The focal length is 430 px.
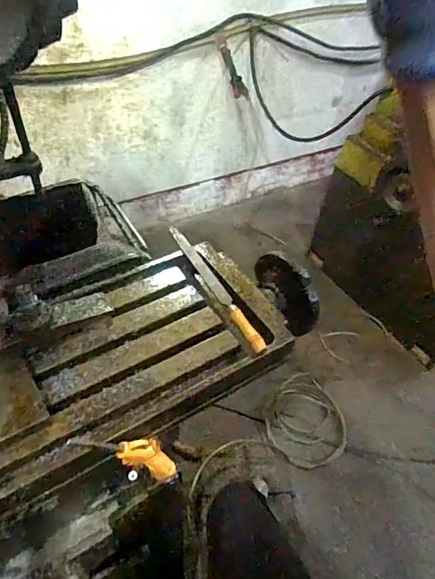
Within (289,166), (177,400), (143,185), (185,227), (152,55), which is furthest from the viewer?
(289,166)

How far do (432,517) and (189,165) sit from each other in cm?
158.2

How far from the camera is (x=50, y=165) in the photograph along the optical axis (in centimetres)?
154.3

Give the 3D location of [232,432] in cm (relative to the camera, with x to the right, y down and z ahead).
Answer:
(5.0, 48.4, 145.7)

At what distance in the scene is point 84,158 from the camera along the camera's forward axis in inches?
64.29

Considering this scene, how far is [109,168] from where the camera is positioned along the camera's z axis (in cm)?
172.8

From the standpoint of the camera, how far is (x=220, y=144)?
6.329 feet

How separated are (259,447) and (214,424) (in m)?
0.23

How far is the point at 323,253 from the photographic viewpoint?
2.07 m

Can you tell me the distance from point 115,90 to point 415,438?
157.9cm

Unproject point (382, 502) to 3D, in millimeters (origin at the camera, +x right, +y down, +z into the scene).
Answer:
(502, 651, 1316)

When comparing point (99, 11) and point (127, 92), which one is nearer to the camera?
point (99, 11)

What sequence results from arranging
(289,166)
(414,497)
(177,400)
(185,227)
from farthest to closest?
1. (289,166)
2. (185,227)
3. (414,497)
4. (177,400)

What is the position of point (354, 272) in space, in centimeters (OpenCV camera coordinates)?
(60.2, -7.5, 189.1)

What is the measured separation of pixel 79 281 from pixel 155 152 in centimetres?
131.8

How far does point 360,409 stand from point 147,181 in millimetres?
1238

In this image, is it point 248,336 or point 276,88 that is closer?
point 248,336

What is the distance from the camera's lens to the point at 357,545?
49.09 inches

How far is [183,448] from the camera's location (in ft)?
4.37

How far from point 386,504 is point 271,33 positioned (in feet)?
5.58

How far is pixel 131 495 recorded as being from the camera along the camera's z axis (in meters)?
0.63

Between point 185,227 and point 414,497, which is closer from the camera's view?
point 414,497

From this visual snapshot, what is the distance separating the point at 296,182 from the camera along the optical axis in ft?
8.23
